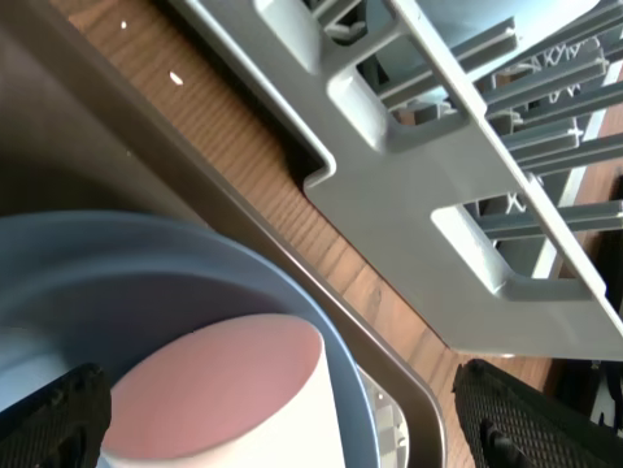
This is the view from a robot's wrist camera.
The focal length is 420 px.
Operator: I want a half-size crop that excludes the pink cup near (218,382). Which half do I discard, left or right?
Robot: left
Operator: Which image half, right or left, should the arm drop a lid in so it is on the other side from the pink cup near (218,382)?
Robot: right
